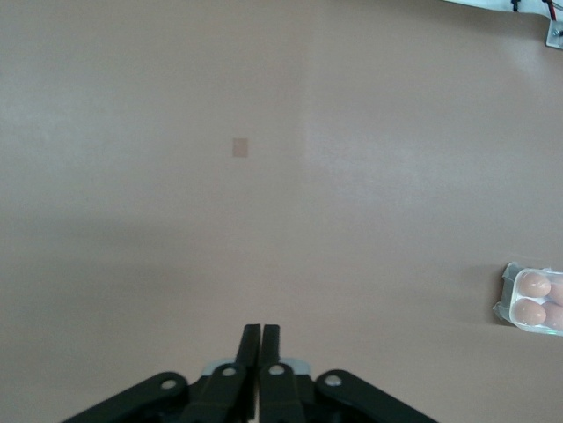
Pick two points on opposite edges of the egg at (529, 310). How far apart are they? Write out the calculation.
True size: about 4.0 cm
Edges: (526, 324), (532, 300)
Size in the image = sqrt((532 - 526)^2 + (324 - 300)^2) = 25 px
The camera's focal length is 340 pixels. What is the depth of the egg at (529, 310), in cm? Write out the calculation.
Distance from the camera = focal length * true size / size in the image = 340 * 4.0 / 25 = 54.4 cm
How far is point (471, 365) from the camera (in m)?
0.597
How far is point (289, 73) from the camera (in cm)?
53.6
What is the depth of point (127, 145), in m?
0.526
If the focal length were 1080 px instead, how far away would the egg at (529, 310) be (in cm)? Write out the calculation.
Distance from the camera = focal length * true size / size in the image = 1080 * 4.0 / 25 = 172.8 cm
